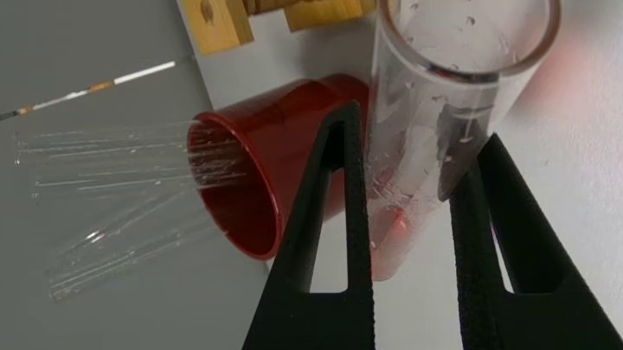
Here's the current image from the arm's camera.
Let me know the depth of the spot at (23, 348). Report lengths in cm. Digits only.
41.1
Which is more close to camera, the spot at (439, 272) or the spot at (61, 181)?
spot at (439, 272)
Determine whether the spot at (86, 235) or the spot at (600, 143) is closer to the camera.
spot at (600, 143)
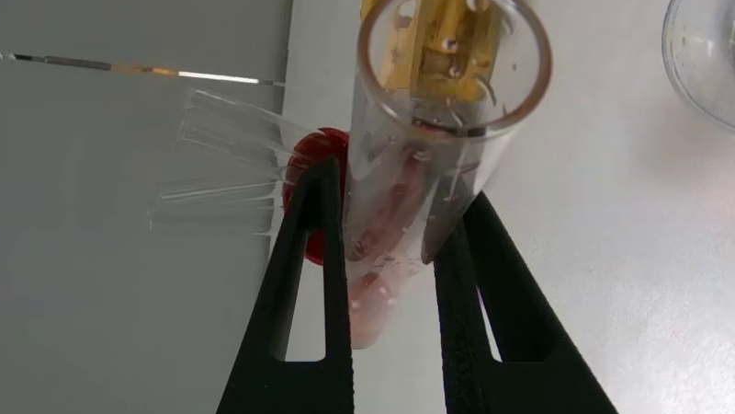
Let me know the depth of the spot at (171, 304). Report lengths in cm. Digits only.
50.0
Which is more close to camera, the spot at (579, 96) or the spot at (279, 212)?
spot at (579, 96)
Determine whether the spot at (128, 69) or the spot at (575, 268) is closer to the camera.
spot at (575, 268)
